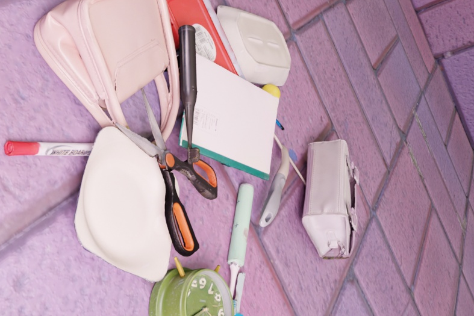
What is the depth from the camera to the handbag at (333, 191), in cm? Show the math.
Opposite edges: (332, 140), (328, 259)
Actual size across the view ≈ 23.7 cm
Size in pixels = √((332 − 328)² + (259 − 140)²) = 119 px
Focal length ≈ 550 px
Distance from the camera = focal length × actual size ÷ size in pixels = 550 × 23.7 ÷ 119 = 109.5 cm
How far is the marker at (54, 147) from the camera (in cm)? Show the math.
Opposite edges: (4, 148), (92, 148)
Actual size across the view ≈ 10.3 cm
Size in pixels = 92 − 4 = 88 px
Distance from the camera = focal length × actual size ÷ size in pixels = 550 × 10.3 ÷ 88 = 64.4 cm
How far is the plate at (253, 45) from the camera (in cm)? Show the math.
Opposite edges: (218, 6), (282, 85)
Actual size across the view ≈ 20.5 cm
Size in pixels = √((282 − 218)² + (85 − 6)²) = 102 px
Distance from the camera = focal length × actual size ÷ size in pixels = 550 × 20.5 ÷ 102 = 110.5 cm
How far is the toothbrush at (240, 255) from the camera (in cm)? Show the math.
Opposite edges: (249, 183), (235, 312)
Actual size across the view ≈ 20.3 cm
Size in pixels = √((249 − 235)² + (312 − 183)²) = 130 px
Distance from the camera = focal length × actual size ÷ size in pixels = 550 × 20.3 ÷ 130 = 85.9 cm
